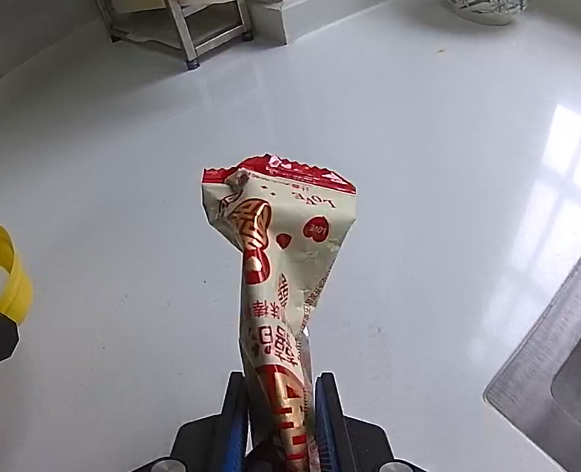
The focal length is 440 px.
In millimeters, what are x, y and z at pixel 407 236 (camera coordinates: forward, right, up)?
(235, 64, 1)

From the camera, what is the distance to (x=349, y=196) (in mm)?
126

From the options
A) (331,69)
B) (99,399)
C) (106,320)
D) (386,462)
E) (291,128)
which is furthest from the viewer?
(331,69)

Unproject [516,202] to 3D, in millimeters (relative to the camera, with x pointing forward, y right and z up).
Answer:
(241, 137, 24)

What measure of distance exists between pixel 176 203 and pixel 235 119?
3.68 inches

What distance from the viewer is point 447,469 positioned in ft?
0.502

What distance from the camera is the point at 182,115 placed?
35.2 cm

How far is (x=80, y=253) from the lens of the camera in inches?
10.44

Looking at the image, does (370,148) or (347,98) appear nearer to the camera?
(370,148)

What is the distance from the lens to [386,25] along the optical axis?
418 mm

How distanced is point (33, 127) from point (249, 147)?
0.275 m

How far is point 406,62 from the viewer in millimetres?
361

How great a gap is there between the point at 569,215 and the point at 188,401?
240mm

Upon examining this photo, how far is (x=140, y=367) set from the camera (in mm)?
205

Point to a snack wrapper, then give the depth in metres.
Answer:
(281, 288), 0.109 metres

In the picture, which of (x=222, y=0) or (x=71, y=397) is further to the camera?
(x=222, y=0)

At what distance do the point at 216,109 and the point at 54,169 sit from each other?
0.151 meters

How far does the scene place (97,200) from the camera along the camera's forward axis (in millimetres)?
298
